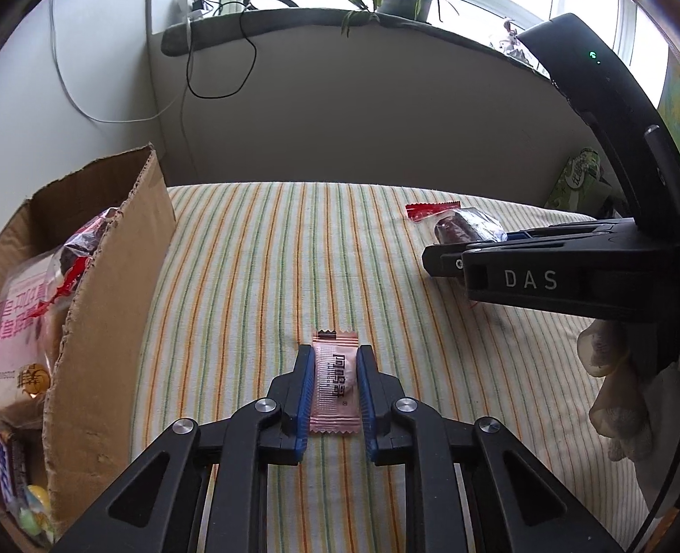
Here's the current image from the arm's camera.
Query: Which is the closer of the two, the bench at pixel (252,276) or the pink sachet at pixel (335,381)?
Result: It's the pink sachet.
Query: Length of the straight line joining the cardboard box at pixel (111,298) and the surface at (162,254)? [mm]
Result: 72 millimetres
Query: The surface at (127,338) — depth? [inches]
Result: Around 3.8 inches.
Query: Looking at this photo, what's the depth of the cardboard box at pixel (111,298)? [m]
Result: Around 0.084 metres.
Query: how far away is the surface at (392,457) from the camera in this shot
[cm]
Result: 6.5 centimetres, roughly.
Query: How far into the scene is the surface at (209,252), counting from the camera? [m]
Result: I'd estimate 0.162 metres.
